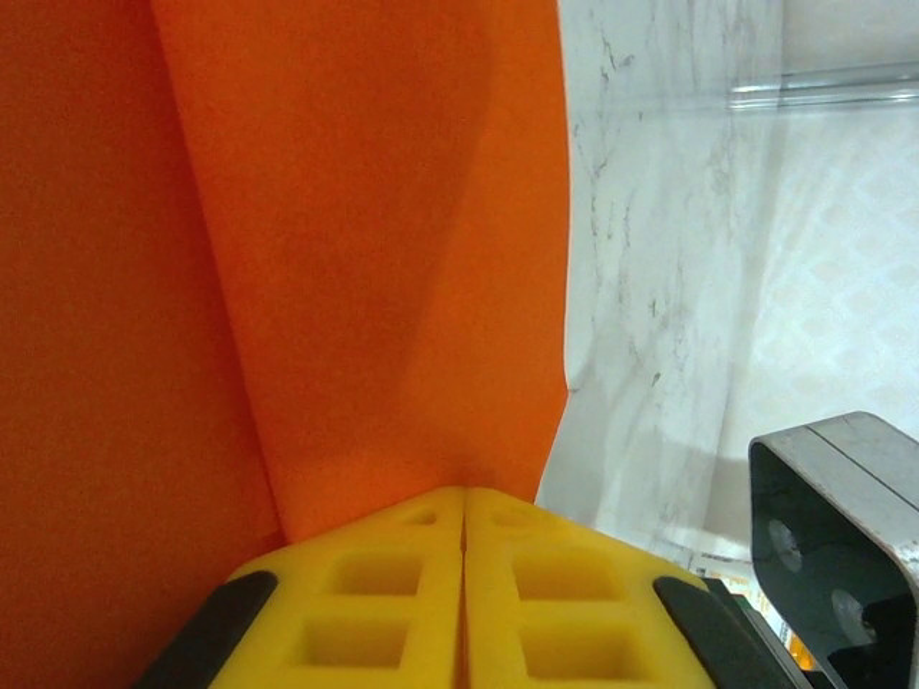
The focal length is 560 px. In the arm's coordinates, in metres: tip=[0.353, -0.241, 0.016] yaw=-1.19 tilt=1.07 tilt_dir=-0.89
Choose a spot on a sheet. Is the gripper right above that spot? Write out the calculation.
Sheet: at (359, 216)
Spot straight below the gripper: (411, 500)
Gap right in the picture ≈ -0.015 m
Gap up in the picture ≈ 0.050 m
Picture right, in the arm's axes = (cos(yaw), sin(yaw)) = (cos(-1.19), sin(-1.19)) = (0.372, -0.928)
Picture up, in the arm's axes = (-sin(yaw), cos(yaw)) = (0.928, 0.372)
Move = gap right * picture right + gap up * picture up = -0.015 * (0.372, -0.928) + 0.050 * (0.928, 0.372) = (0.041, 0.033) m
New position = tip + move = (0.353, -0.241) + (0.041, 0.033) = (0.394, -0.208) m
Distance to move = sqrt(0.041^2 + 0.033^2) = 0.053 m
Lined up (within 0.02 m)? 0.053 >= 0.02, so no
